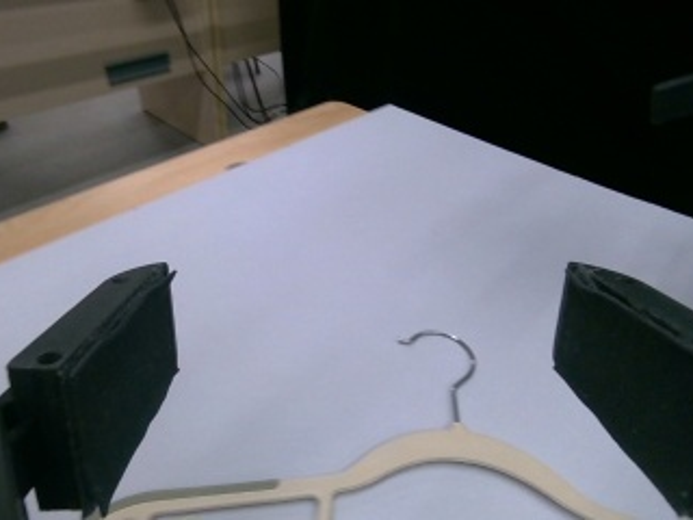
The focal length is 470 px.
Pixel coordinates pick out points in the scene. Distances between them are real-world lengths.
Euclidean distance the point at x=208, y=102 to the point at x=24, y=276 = 4.9 feet
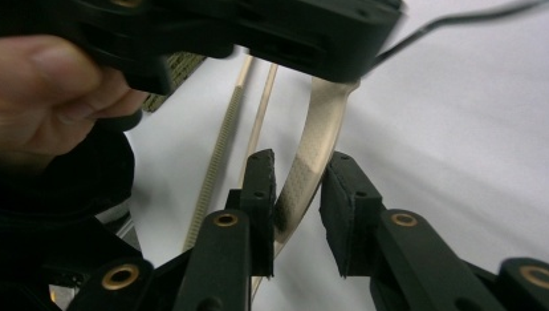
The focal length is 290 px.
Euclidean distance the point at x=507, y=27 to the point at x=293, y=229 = 0.5 feet
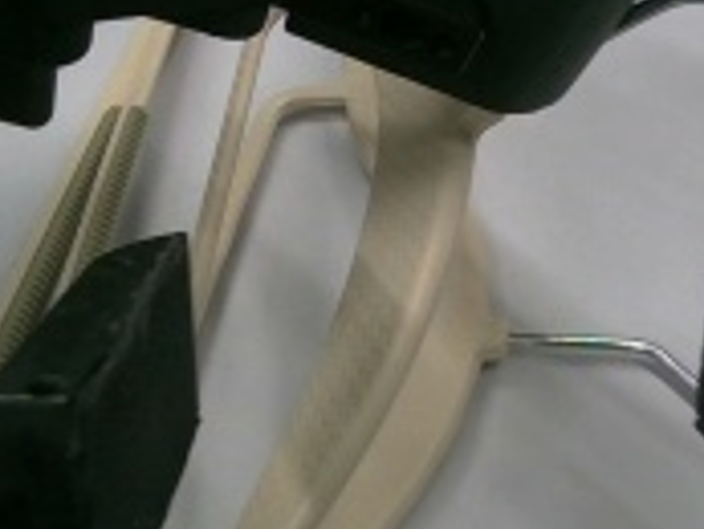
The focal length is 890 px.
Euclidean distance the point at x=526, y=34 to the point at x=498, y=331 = 0.3 feet
